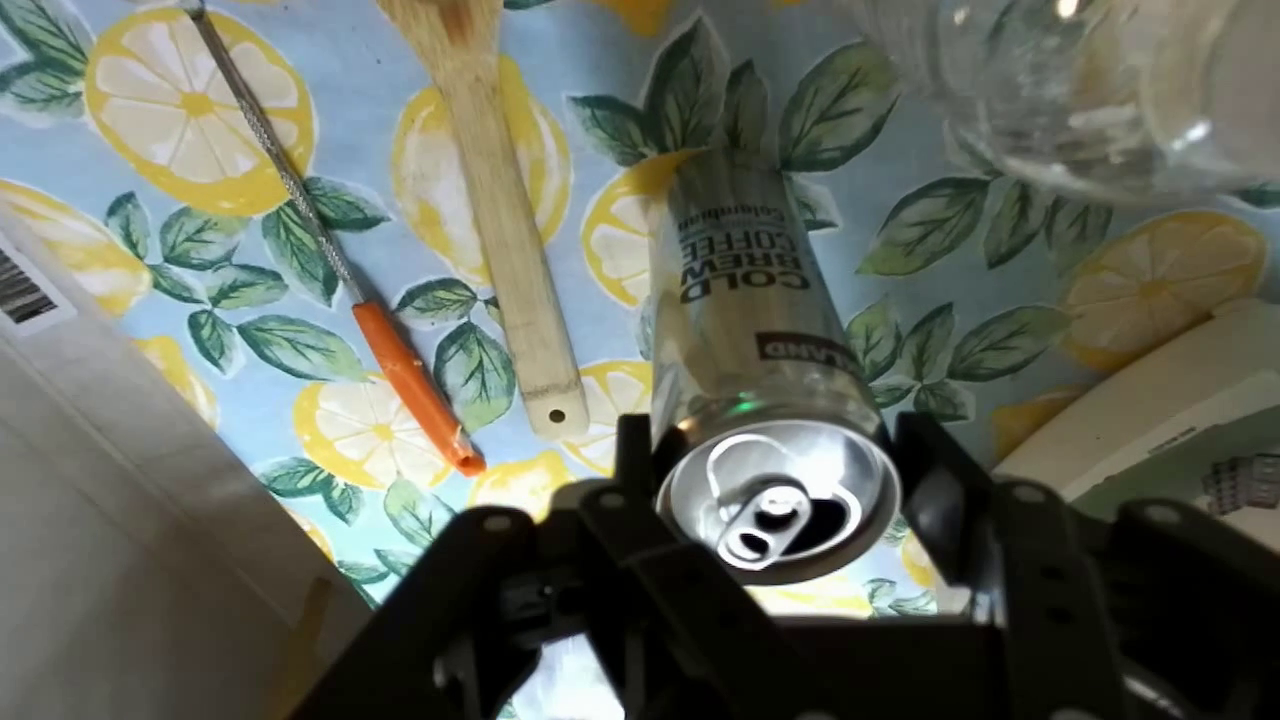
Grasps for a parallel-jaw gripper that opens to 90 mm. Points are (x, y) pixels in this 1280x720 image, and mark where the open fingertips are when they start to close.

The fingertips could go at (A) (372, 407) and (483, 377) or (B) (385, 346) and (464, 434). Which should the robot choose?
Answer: A

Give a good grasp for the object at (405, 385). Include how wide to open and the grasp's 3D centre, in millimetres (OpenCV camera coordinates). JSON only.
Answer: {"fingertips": [[389, 400], [462, 380]], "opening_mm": 38, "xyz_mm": [-101, 12, 337]}

